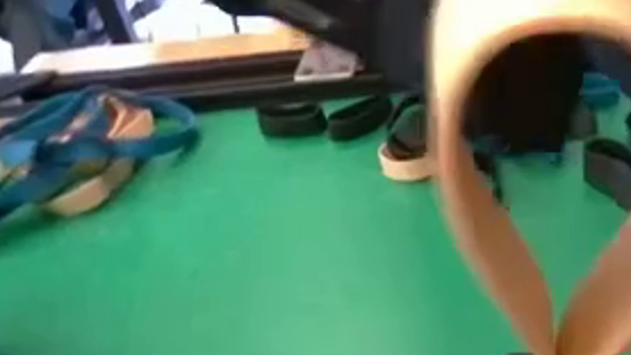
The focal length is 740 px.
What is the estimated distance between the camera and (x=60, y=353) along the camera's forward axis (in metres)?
0.445

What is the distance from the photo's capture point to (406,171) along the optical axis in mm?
509

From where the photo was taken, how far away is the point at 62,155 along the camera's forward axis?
1.920 feet

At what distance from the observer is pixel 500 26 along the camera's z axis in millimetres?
60

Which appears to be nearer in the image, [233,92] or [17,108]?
[233,92]

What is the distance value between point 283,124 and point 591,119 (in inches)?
9.29

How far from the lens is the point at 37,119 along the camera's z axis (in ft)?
2.073

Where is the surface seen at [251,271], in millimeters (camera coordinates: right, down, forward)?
(-37, 59, 468)

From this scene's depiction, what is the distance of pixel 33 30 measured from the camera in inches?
94.25

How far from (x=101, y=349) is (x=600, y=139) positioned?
0.329 meters

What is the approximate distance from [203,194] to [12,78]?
308mm

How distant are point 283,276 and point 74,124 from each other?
250 millimetres

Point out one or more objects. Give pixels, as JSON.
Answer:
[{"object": "tan band", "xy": [570, 162]}]

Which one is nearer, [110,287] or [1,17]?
[110,287]

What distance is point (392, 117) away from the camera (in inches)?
21.72

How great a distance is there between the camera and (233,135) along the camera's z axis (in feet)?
2.047

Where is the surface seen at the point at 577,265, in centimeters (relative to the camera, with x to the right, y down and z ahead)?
(14.9, 4.9, 40.2)

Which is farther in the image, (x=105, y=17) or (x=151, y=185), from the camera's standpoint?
(x=105, y=17)
